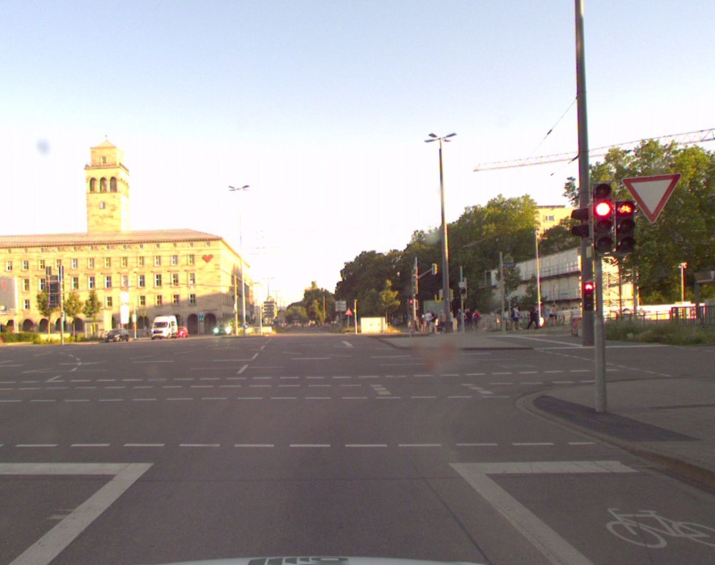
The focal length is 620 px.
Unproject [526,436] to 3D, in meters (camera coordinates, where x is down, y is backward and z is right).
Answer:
(2.03, -8.39, 2.18)

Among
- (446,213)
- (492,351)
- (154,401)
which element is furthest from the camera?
(446,213)

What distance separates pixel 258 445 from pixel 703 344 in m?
21.7

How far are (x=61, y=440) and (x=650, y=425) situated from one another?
26.4 feet

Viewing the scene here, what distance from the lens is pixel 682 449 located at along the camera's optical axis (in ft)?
23.5

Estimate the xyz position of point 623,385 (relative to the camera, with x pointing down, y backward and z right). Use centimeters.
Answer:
(222, -1380, 554)

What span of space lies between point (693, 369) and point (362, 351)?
12.6m

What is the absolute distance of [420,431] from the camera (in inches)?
338

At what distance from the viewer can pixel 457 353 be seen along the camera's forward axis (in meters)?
23.2

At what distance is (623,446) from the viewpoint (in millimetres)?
7719

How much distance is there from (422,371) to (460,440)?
9485 mm

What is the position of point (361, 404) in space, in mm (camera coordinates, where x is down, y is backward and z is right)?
(2209, -11248, 23)

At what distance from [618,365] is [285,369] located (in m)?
9.37

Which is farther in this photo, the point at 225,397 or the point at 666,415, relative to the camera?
the point at 225,397

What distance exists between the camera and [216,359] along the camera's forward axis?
74.5 ft

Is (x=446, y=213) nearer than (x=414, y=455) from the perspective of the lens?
No

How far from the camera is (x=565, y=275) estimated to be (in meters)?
72.5

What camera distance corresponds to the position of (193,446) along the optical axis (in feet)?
24.3

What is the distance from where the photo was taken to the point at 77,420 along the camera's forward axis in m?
9.28

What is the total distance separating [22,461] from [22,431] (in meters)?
2.23

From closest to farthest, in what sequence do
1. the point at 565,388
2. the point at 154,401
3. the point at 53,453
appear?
the point at 53,453, the point at 154,401, the point at 565,388

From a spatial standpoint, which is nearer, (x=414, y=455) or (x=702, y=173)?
(x=414, y=455)

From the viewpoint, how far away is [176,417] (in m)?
9.53
